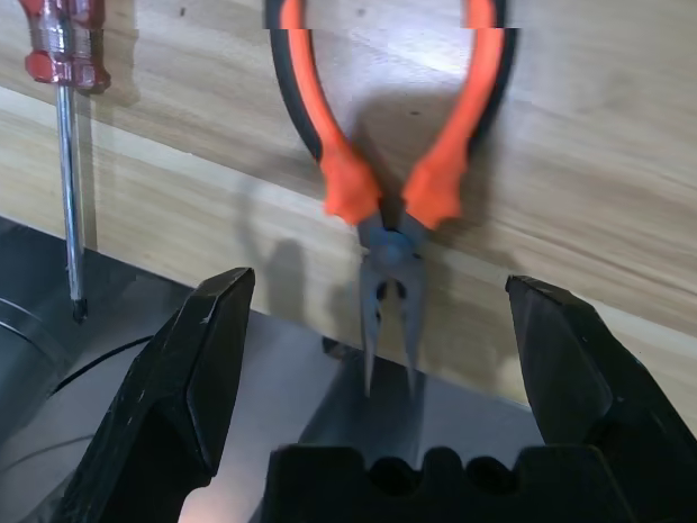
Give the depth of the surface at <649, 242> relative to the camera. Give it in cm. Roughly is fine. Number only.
16
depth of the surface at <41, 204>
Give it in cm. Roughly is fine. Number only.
19
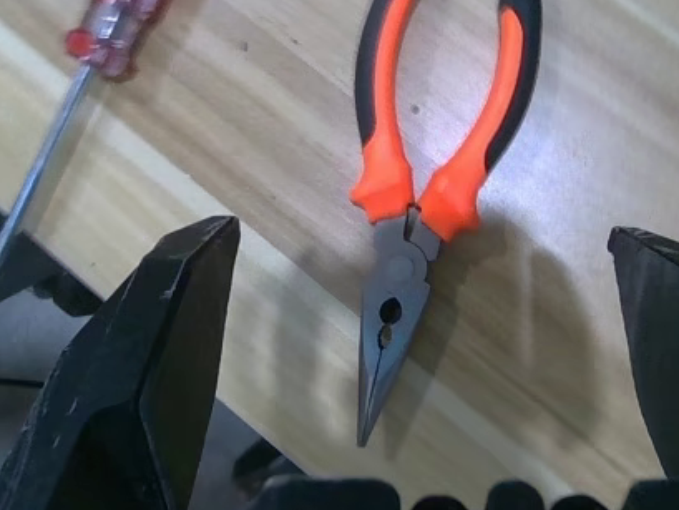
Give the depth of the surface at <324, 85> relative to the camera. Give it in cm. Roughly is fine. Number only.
23
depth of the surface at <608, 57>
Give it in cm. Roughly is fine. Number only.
21
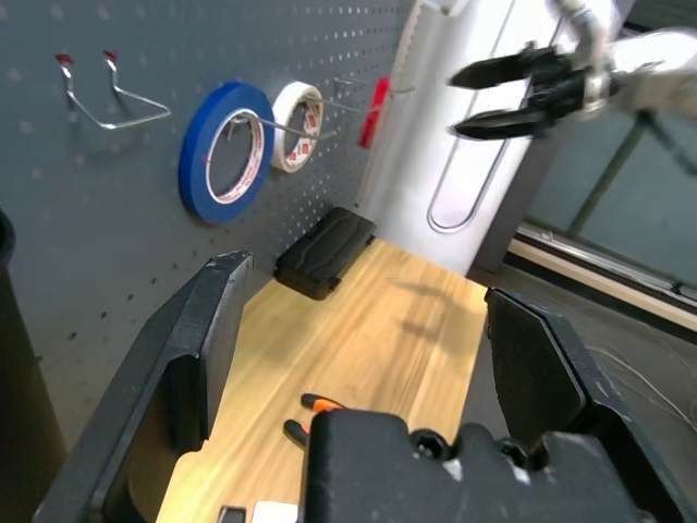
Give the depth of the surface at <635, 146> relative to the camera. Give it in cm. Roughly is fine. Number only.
171
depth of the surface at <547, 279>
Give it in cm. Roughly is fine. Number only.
192
